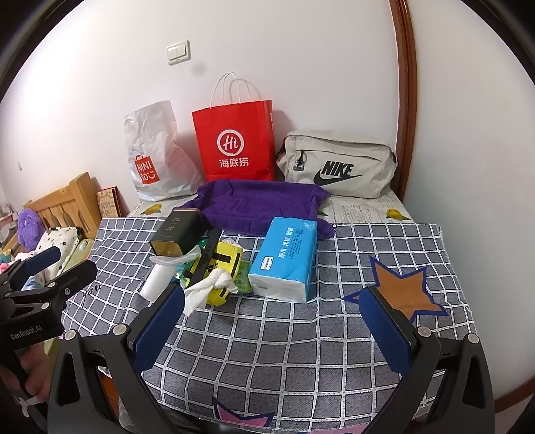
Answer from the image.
What does the blue tissue pack measure across? Use cm.
9.1

What is the true 3D distance from the red paper bag @ [234, 134] to the white plastic bag @ [162, 171]? Use cm.
24.8

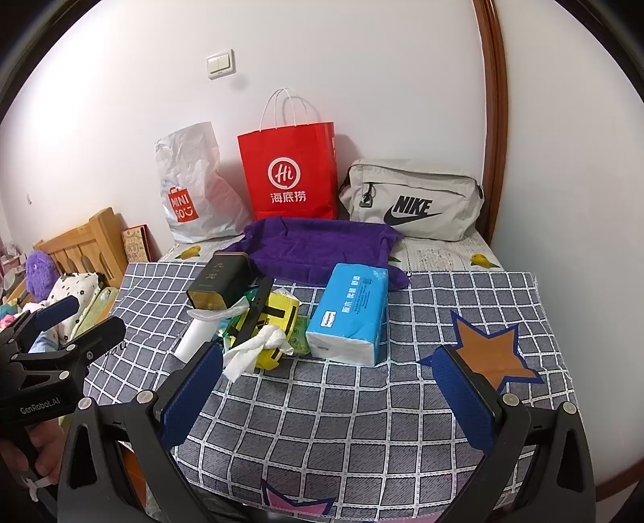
What is the true 3D distance from the blue tissue pack @ [345, 326] to the green packet @ [298, 338]? Use cm.
7.0

